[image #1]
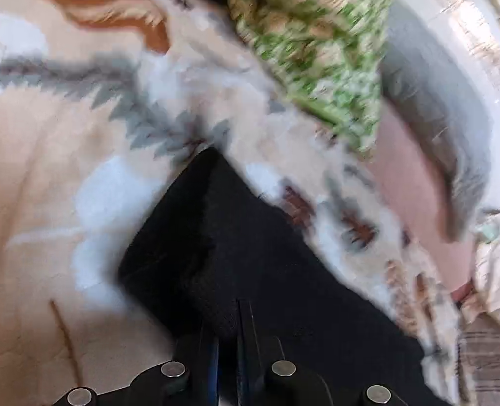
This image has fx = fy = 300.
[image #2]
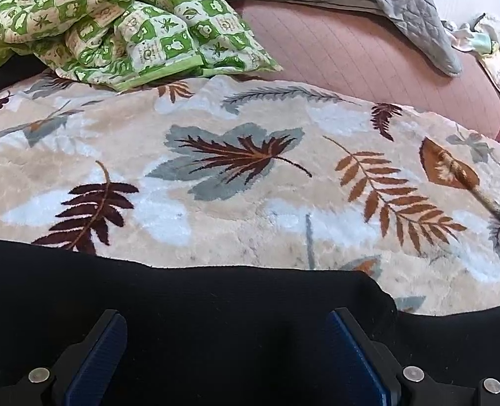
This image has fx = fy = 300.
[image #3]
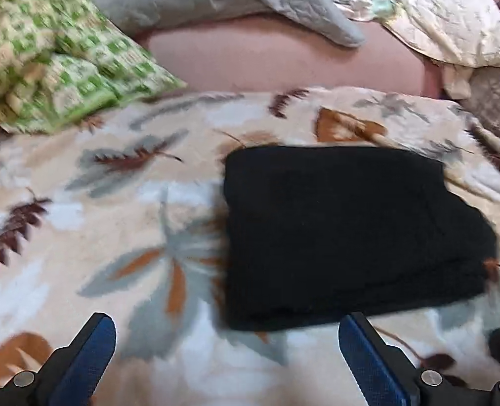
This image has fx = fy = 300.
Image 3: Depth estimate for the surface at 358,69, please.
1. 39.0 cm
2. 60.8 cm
2.
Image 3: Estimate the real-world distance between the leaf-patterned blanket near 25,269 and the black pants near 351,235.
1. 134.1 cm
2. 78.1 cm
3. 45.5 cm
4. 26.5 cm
4.
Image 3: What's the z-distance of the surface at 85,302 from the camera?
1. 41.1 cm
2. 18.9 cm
2.
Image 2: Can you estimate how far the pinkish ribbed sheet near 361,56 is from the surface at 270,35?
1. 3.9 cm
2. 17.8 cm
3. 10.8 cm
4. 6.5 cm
2.
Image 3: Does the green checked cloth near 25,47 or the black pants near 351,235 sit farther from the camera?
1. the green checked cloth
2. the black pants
1.
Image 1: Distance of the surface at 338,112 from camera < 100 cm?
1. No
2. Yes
2.
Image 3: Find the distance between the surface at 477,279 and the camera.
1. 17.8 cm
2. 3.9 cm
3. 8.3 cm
1.
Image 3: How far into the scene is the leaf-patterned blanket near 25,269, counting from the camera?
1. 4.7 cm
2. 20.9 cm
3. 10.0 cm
2.
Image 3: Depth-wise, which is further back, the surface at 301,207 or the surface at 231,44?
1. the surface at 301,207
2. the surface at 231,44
2.
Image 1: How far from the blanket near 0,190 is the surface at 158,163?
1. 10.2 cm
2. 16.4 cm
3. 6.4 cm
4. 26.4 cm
1.
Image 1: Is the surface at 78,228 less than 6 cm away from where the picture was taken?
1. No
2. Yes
1.
